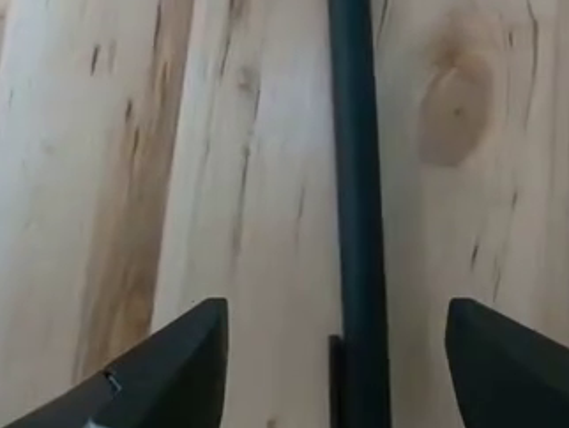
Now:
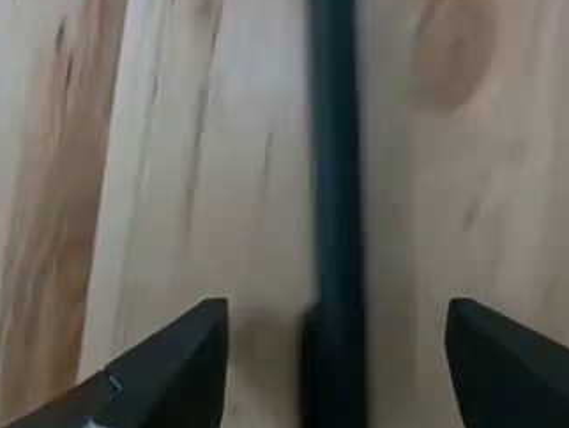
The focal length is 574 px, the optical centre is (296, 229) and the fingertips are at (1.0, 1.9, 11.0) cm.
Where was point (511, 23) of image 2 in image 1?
[505, 91]
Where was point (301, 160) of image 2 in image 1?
[329, 206]
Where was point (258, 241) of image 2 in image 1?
[294, 282]
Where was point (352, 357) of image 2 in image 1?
[376, 376]
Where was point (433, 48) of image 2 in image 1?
[438, 115]
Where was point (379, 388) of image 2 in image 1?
[400, 403]
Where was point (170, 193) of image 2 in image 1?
[219, 238]
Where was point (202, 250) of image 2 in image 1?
[247, 288]
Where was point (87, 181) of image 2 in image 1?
[150, 231]
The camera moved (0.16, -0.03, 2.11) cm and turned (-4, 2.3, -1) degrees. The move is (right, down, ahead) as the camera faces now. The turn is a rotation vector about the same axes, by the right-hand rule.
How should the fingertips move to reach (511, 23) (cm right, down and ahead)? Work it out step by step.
Same point in image 1: (505, 91)
Lens distortion: small
Corrected for the turn = (505, 91) rotated by (4, -2.3, 1) degrees = (486, 54)
Shift in y = 54 − 23 = 31 px
Pixels from centre = 54 − 229 = -175 px
Depth = (focal length × move down − pixels from centre × move ahead) / shift = (574 × (-0.03) − (-175) × 2.11) / 31 = (-17.22 − (-369.25)) / 31 = 352.03 / 31 = 11.4 cm
Right of the camera = (x − centre x) × depth / focal length = (511 − 296) × 11.4 / 574 = 4.3 cm
Down from the camera = (y − centre y) × depth / focal length = (23 − 229) × 11.4 / 574 = -4.1 cm
From the fingertips = (right, down, depth) − fingertips = (4.3, -4.1, 11.4) − (1.0, 1.9, 11.0) = (3.3, -6.0, 0.4) cm
Between the fingers? no
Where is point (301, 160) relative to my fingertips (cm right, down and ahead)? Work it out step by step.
Same point in image 1: (329, 206)
Lens distortion: small
Corrected for the turn = (329, 206) rotated by (4, -2.3, 1) degrees = (307, 166)
Shift in x = 307 − 301 = 6 px, too small to triangulate
Depth by eye ≈ 11.6 cm
Right of the camera = (x − centre x) × depth / focal length = (301 − 296) × 11.6 / 574 = 0.1 cm
Down from the camera = (y − centre y) × depth / focal length = (160 − 229) × 11.6 / 574 = -1.4 cm
From the fingertips = (right, down, depth) − fingertips = (0.1, -1.4, 11.6) − (1.0, 1.9, 11.0) = (-0.9, -3.3, 0.6) cm
Between the fingers? no
